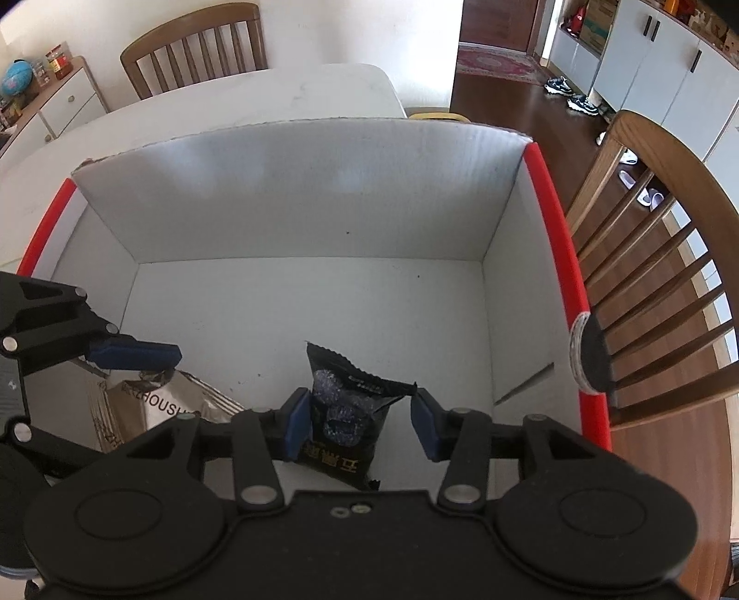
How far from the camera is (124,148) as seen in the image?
33.4 cm

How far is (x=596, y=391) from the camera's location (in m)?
0.089

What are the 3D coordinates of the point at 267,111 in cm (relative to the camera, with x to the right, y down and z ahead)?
(-11.0, -23.4, 33.5)

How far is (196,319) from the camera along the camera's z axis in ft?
0.727

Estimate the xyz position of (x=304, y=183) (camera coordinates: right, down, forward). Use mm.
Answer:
(-32, -72, 177)

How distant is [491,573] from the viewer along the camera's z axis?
0.119 ft

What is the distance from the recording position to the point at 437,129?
0.141 meters

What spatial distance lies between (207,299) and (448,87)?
1.190 metres

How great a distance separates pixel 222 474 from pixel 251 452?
124 mm

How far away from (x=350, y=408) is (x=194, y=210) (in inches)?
6.19

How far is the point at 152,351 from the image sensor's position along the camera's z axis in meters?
0.160

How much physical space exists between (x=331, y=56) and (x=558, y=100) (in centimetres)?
174.0

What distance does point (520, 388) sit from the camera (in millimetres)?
152

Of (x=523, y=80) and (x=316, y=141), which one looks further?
(x=523, y=80)

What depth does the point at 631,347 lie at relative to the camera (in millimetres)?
470

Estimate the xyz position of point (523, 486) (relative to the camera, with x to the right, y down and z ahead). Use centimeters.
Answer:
(3.0, 3.3, 5.4)

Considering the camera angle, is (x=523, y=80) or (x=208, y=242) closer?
(x=208, y=242)

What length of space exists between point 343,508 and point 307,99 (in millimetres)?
412

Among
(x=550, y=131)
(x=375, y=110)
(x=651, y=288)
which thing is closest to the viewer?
(x=375, y=110)

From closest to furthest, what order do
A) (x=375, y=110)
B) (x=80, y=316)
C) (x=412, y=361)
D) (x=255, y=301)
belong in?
(x=80, y=316)
(x=412, y=361)
(x=255, y=301)
(x=375, y=110)

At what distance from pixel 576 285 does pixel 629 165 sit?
2082 mm

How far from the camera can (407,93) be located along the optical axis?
1.033 m
